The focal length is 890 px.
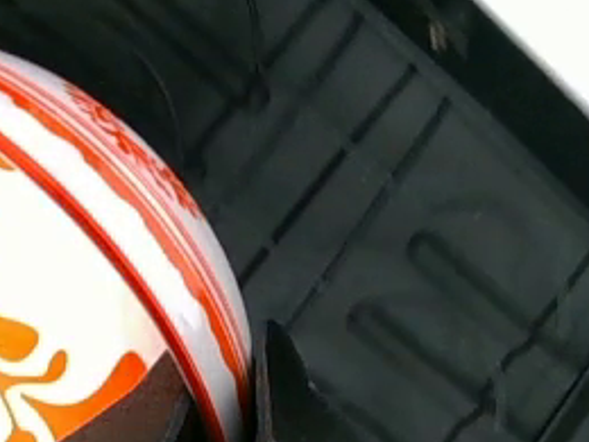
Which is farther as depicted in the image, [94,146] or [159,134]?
[159,134]

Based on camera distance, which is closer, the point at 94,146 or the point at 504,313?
the point at 94,146

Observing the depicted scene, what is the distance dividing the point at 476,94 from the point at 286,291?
0.084 metres

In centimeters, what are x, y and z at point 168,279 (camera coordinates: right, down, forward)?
(-1.5, 0.7, 10.7)

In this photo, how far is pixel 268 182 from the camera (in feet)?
0.904

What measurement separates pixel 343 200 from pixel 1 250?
0.138 m

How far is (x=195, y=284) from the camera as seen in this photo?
0.112 metres

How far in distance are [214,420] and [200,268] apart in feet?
0.073

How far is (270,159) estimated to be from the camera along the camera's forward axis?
274 millimetres

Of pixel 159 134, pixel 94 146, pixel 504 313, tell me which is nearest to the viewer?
pixel 94 146

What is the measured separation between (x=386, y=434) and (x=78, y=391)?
0.493ft

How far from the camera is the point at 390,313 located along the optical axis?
0.293 meters

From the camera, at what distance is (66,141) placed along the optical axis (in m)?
0.108

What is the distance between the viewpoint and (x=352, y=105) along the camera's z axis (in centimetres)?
27.8

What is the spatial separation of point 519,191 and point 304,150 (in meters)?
0.075

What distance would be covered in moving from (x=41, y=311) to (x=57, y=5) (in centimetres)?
11.4

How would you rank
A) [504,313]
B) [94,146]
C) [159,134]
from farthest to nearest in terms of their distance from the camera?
[504,313], [159,134], [94,146]

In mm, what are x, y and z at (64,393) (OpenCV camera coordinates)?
(-45, 34, 173)

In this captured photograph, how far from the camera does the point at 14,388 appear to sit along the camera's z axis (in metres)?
0.174

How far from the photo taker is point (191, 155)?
0.267 metres

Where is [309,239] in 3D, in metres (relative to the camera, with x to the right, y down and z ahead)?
(0.005, 0.006, 0.282)

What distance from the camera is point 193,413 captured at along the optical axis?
0.102 meters
